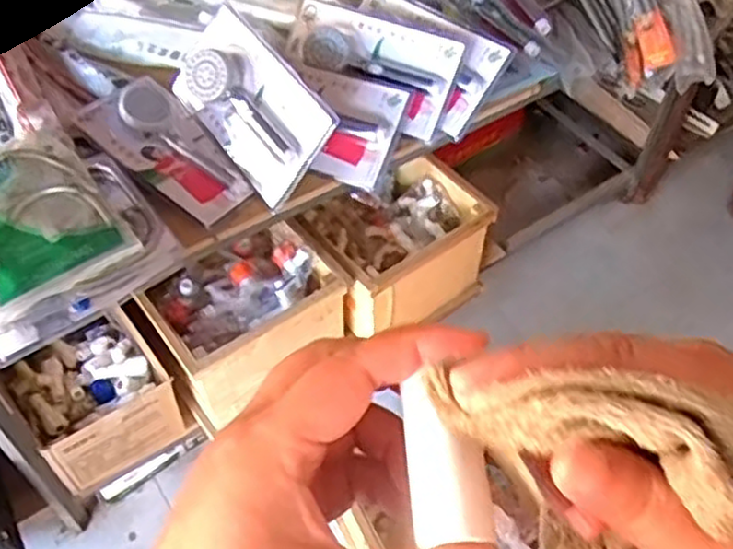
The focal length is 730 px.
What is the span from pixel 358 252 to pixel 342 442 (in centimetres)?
118.9

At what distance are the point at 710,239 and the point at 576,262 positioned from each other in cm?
40.8

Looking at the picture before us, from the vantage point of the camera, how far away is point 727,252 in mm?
1898

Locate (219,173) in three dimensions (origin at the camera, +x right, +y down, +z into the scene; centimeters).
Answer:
(-21.7, -14.9, 107.6)

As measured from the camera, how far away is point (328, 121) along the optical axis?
1016 millimetres

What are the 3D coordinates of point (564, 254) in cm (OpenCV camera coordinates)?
(47.9, -4.8, 176.2)

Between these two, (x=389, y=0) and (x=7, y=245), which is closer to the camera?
(x=7, y=245)

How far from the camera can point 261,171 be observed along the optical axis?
106.2 cm

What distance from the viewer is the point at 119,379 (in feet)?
4.188

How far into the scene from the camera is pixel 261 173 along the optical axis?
41.64 inches

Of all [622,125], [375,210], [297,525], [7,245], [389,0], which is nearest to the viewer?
[297,525]

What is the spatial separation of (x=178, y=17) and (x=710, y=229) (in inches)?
55.48

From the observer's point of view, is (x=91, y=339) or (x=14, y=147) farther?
(x=91, y=339)

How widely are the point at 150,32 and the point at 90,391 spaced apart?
63.6cm

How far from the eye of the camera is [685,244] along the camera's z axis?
1893 mm

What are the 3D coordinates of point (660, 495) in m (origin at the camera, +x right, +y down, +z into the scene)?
(0.076, 0.057, 0.189)

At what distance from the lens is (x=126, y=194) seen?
1.002 meters

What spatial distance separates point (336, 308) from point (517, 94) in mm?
490

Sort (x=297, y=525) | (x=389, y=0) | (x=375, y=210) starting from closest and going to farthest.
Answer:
(x=297, y=525), (x=389, y=0), (x=375, y=210)

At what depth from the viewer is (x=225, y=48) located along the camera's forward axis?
1.106 m

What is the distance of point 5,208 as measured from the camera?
0.875 m

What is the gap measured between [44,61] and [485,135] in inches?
43.71

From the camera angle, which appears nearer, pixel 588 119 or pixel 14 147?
pixel 14 147
